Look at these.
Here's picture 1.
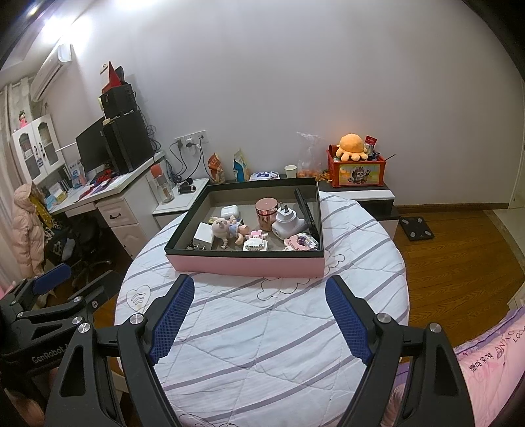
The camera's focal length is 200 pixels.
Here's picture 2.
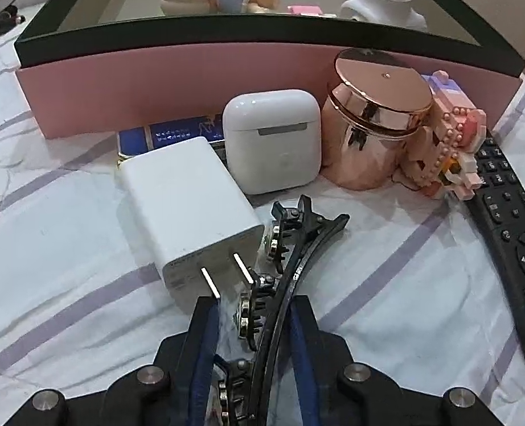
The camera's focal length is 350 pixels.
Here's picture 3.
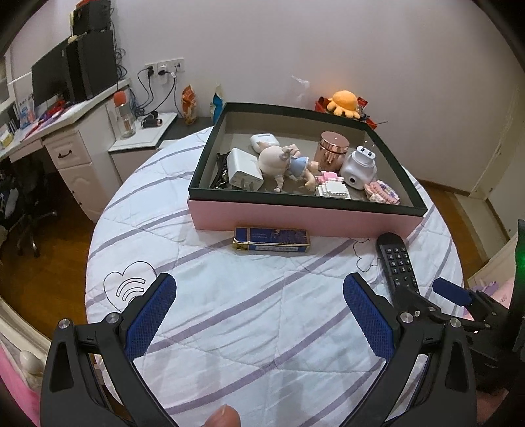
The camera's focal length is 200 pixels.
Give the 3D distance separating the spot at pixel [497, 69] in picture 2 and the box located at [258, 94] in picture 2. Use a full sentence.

Measured point to point, the spot at pixel [497, 69] in picture 2 and the box located at [258, 94] in picture 2 are 149mm apart.

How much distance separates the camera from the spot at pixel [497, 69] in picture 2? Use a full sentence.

Along the camera's viewing axis, the spot at pixel [497, 69] in picture 2 is 162mm out.

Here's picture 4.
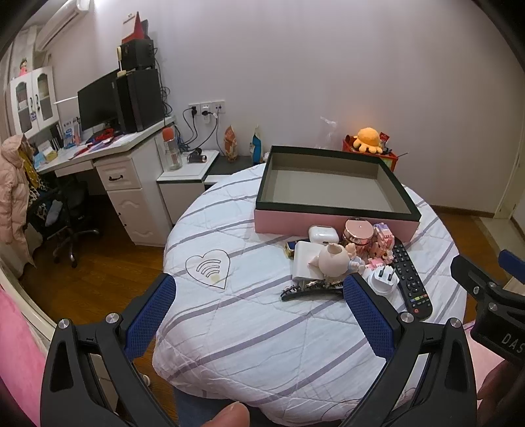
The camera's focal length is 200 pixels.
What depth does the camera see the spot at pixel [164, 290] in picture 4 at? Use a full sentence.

The distance between the camera and the spot at pixel [164, 290] in picture 4 comes out to 93mm.

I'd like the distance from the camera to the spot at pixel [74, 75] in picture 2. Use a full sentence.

From the lens, the spot at pixel [74, 75] in picture 2 is about 136mm away.

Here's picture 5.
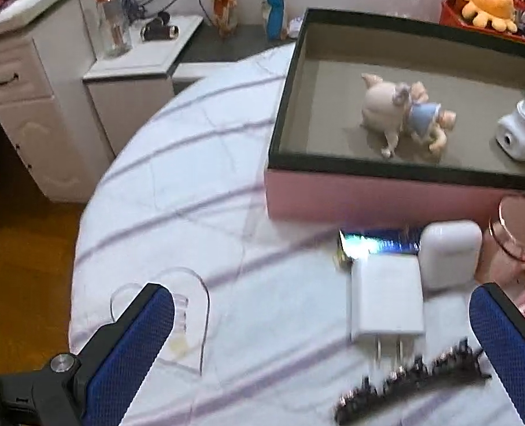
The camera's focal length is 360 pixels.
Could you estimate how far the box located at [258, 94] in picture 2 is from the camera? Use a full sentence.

From where the picture was taken, the box located at [258, 94] in picture 2 is about 139mm away.

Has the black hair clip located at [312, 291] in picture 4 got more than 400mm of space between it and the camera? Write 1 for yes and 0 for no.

0

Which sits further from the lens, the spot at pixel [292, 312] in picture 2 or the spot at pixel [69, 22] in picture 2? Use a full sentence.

Of the spot at pixel [69, 22] in picture 2 and the spot at pixel [292, 312] in picture 2, the more distant from the viewpoint is the spot at pixel [69, 22] in picture 2.

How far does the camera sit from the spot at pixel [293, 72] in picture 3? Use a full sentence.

The spot at pixel [293, 72] in picture 3 has a depth from the camera of 914mm.

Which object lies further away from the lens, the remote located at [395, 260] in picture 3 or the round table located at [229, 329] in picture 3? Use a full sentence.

Comparing the round table located at [229, 329] in picture 3 and the remote located at [395, 260] in picture 3, the more distant object is the remote.

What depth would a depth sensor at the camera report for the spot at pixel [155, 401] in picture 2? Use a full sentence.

The depth of the spot at pixel [155, 401] in picture 2 is 70mm.

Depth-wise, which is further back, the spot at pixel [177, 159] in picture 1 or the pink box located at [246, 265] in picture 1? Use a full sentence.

Of the pair the spot at pixel [177, 159] in picture 1 and the pink box located at [246, 265] in picture 1, the one farther out is the spot at pixel [177, 159] in picture 1.

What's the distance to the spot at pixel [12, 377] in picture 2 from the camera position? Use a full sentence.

By my estimate, the spot at pixel [12, 377] in picture 2 is 94mm from the camera.

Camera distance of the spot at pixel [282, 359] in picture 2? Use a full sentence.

The z-distance from the camera to the spot at pixel [282, 359] in picture 2 is 112mm.

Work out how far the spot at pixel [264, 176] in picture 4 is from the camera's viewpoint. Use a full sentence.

The image puts the spot at pixel [264, 176] in picture 4 at a depth of 373mm.

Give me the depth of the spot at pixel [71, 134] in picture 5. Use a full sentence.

From where the picture was taken, the spot at pixel [71, 134] in picture 5 is about 961mm away.

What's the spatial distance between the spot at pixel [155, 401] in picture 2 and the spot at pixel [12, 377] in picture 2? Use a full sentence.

From the spot at pixel [155, 401] in picture 2 to the spot at pixel [12, 377] in picture 2 it is 72mm.

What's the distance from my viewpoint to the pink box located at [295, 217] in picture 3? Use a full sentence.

In camera coordinates, the pink box located at [295, 217] in picture 3 has a depth of 202mm.

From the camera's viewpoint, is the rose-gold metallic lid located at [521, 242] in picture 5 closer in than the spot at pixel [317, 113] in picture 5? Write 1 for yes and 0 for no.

1

